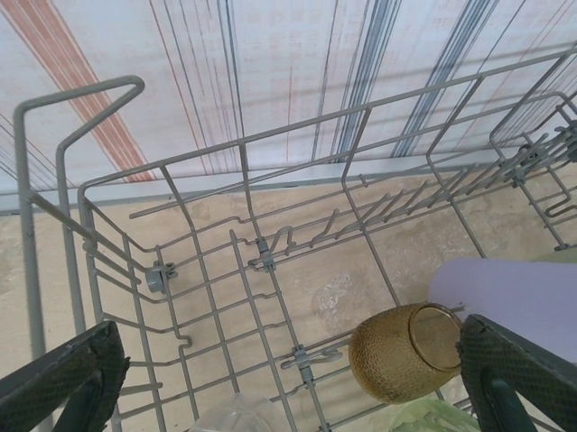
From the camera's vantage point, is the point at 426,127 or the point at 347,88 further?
the point at 426,127

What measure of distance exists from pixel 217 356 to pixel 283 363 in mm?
67

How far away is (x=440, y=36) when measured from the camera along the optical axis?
316 mm

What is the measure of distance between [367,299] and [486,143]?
267 mm

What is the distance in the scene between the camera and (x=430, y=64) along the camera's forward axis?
34.4 centimetres

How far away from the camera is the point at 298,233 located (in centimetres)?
41.2

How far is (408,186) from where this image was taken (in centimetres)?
44.1

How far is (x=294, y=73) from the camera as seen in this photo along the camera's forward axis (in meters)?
0.33

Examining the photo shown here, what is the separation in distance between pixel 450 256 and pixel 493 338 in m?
0.36

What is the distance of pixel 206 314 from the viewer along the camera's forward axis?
0.37 metres

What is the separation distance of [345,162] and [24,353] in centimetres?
41.3

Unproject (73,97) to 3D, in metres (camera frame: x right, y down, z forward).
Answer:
(-0.194, -0.107, 0.312)

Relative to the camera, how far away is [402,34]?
309mm

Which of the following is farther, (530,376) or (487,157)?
(487,157)

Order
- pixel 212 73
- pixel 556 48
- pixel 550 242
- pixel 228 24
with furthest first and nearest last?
1. pixel 550 242
2. pixel 556 48
3. pixel 212 73
4. pixel 228 24

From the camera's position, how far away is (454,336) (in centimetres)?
24.8

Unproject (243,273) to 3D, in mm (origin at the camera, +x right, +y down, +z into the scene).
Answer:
(-49, 63, 385)
